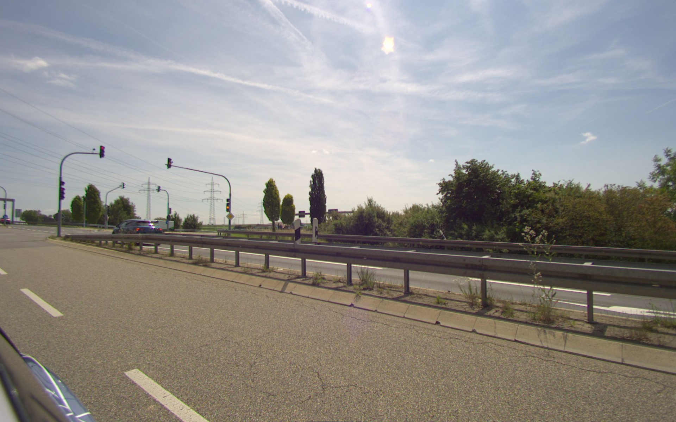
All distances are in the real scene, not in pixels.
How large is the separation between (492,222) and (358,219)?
13248 mm

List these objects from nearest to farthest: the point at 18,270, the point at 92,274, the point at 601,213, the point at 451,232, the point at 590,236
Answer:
the point at 92,274 → the point at 18,270 → the point at 601,213 → the point at 590,236 → the point at 451,232

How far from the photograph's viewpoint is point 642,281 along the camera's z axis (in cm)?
395

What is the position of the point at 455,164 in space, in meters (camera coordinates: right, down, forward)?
(7.88, -2.85, 22.62)

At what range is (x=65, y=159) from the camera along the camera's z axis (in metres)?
24.3

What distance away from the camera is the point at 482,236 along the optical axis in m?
18.7

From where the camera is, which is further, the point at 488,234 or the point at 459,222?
the point at 459,222

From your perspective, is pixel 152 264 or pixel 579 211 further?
pixel 579 211

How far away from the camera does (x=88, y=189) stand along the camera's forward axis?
77.0 meters

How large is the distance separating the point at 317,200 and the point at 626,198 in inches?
1811

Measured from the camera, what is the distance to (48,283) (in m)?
7.86

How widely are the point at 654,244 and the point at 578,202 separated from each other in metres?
3.11

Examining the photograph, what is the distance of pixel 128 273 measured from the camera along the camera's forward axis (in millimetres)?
9453

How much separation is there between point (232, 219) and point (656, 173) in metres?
34.2

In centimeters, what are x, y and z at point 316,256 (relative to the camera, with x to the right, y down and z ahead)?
(-33, 95, 723)

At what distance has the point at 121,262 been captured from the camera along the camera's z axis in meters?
11.7

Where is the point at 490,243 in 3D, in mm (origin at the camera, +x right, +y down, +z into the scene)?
(7552, 1549, 16754)

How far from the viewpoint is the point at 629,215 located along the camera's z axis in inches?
667

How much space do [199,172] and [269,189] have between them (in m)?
6.89

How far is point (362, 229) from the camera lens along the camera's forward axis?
31295 millimetres

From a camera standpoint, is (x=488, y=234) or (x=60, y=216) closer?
(x=488, y=234)

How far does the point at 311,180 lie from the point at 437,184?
38679 mm

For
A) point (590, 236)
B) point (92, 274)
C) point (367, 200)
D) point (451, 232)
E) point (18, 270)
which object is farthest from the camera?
point (367, 200)
